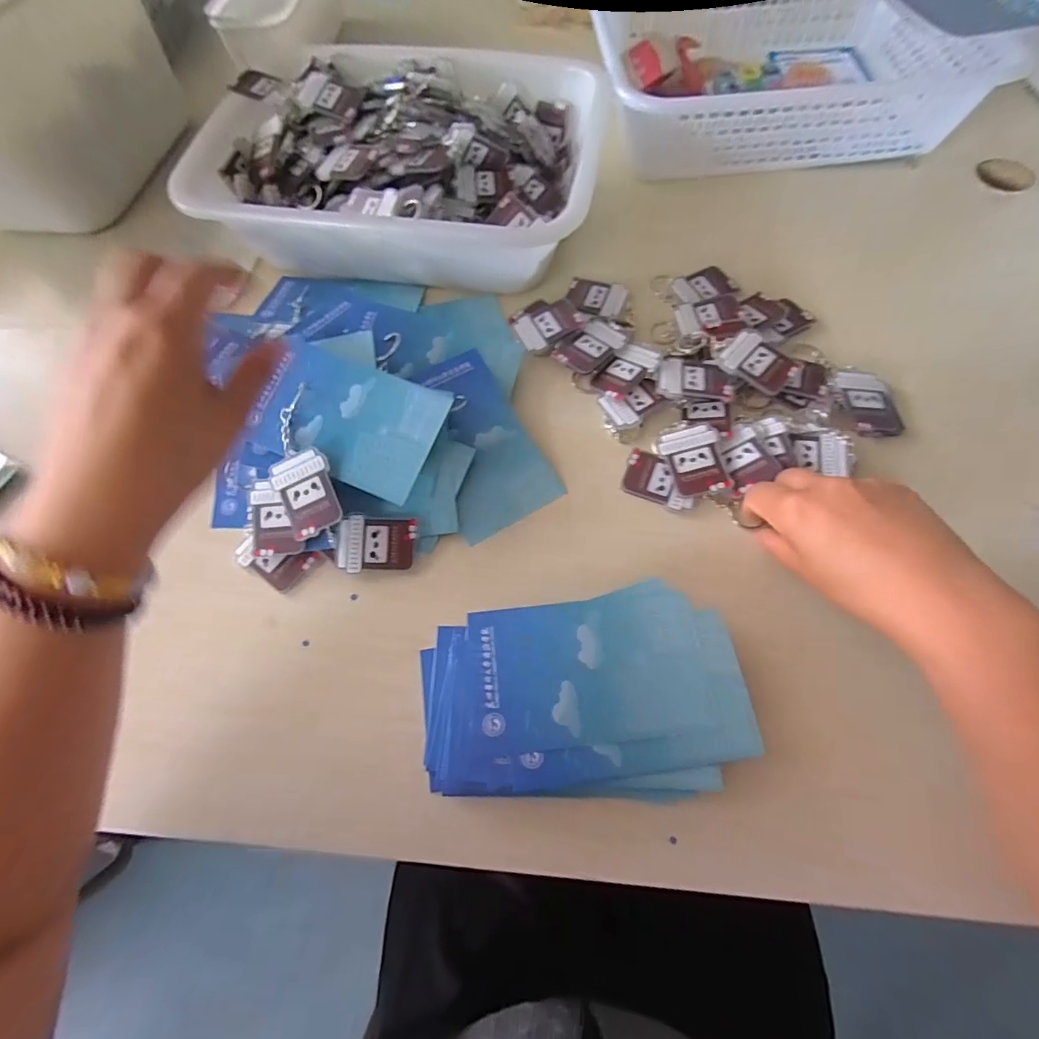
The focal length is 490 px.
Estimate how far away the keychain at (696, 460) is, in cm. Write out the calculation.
Endpoints: (685, 427), (698, 496)
True size ≈ 5.0 cm
Size in the image = √((698 − 685)² + (496 − 427)²) = 70 px
Distance from the camera = focal length × true size / size in the image = 490 × 5.0 / 70 = 35.0 cm
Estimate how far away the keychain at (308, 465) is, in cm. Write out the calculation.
Endpoints: (282, 410), (321, 532)
True size ≈ 8.4 cm
Size in the image = √((321 − 282)² + (532 − 410)²) = 128 px
Distance from the camera = focal length × true size / size in the image = 490 × 8.4 / 128 = 32.2 cm
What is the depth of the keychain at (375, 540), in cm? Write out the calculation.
Endpoints: (336, 543), (416, 543)
True size ≈ 5.3 cm
Size in the image = 416 − 336 = 80 px
Distance from the camera = focal length × true size / size in the image = 490 × 5.3 / 80 = 32.5 cm
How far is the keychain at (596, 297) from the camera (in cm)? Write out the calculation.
Endpoints: (566, 293), (626, 305)
True size ≈ 5.2 cm
Size in the image = √((626 − 566)² + (305 − 293)²) = 61 px
Distance from the camera = focal length × true size / size in the image = 490 × 5.2 / 61 = 41.8 cm
